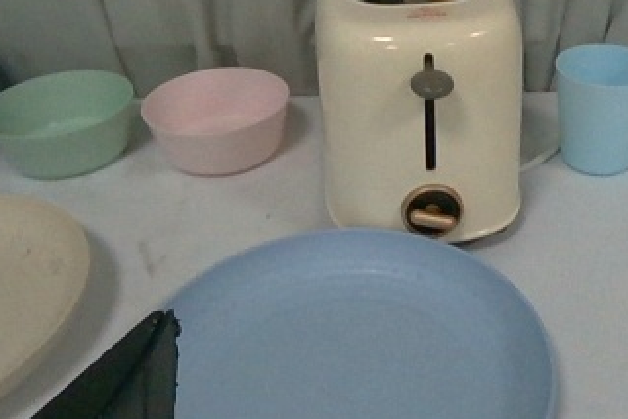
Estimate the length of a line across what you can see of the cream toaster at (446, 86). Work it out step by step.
Real span ≈ 12.6 cm
Edge pixels: (319, 86), (521, 86)
Span in pixels = 521 - 319 = 202 px
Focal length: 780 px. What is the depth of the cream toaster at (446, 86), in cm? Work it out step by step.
Distance = focal length × real span / span in pixels = 780 × 12.6 / 202 = 48.7 cm
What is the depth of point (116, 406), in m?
0.081
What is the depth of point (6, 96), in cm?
65.0
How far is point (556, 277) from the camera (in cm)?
50.4
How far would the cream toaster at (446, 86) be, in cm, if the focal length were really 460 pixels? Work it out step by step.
Distance = focal length × real span / span in pixels = 460 × 12.6 / 202 = 28.7 cm
